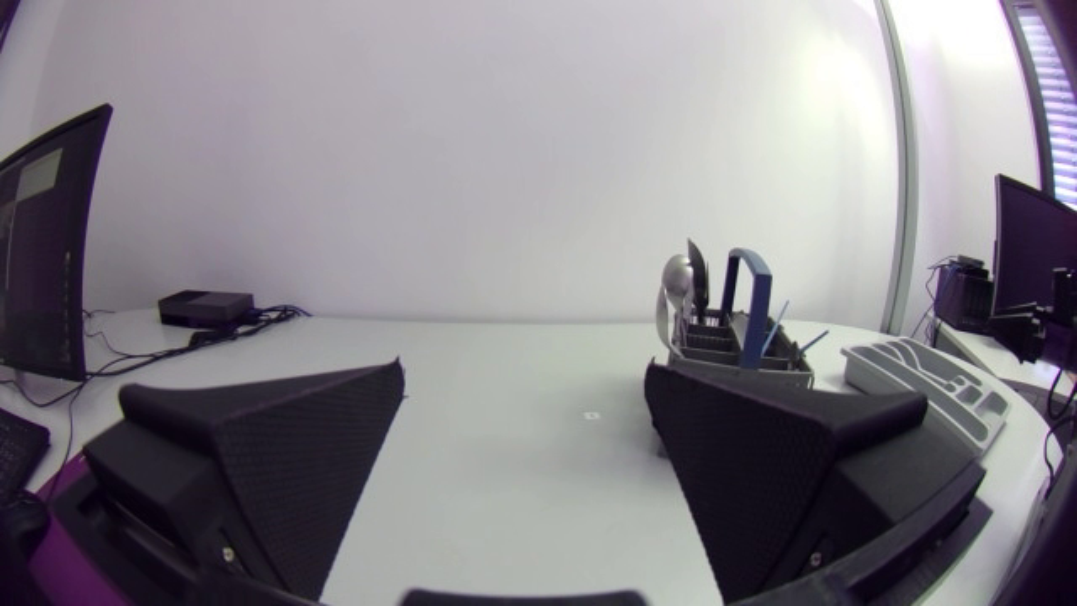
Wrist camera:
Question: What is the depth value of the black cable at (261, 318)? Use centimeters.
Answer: 68.5

